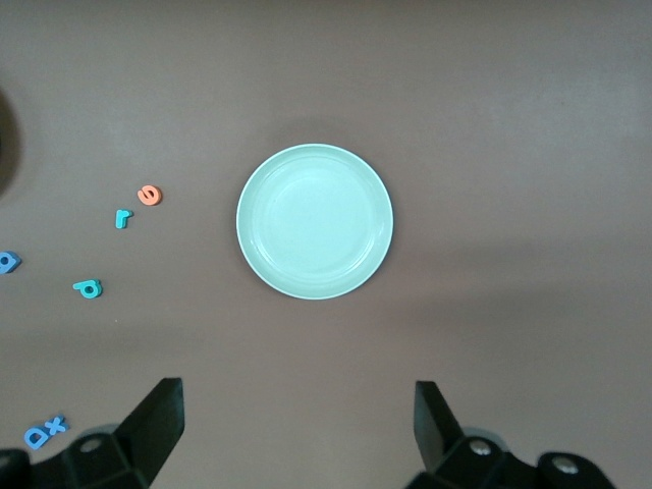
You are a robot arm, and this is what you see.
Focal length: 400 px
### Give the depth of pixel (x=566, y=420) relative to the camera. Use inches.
The camera is 22 inches from pixel (x=566, y=420).

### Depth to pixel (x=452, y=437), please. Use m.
Pixel (x=452, y=437) sits about 0.11 meters away.

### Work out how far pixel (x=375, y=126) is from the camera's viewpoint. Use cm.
Somewhere near 51 centimeters.

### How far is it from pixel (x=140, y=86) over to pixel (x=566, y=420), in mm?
The distance is about 749 millimeters.

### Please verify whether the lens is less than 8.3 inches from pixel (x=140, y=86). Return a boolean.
False

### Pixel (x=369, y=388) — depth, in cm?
Estimated at 56 centimeters.

